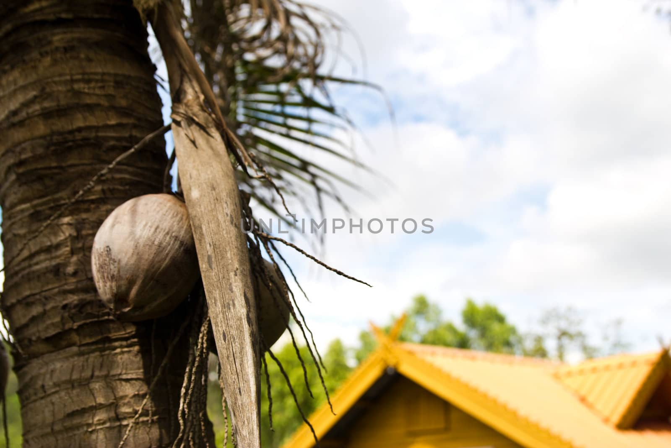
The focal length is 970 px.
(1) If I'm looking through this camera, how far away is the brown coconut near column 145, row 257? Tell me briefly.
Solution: Estimated at 5.6ft.
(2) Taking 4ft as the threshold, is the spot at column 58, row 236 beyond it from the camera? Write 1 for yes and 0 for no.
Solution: 1
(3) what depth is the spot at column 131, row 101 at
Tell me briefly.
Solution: Depth: 5.9ft.
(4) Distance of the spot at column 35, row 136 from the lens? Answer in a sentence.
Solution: It's 5.9ft away.
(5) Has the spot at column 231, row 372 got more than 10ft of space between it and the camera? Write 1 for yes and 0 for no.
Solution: 0
